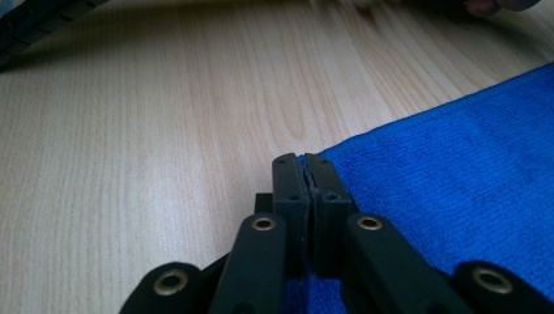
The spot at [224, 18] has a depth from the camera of 6.3 inches.
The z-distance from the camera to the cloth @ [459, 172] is 4.2 inches.
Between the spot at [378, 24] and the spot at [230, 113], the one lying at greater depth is the spot at [378, 24].
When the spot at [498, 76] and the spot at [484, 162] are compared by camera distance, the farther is the spot at [498, 76].
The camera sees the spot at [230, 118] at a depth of 5.1 inches.
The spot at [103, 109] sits 4.9 inches from the camera.
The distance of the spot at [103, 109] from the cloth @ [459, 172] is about 5.9 inches.
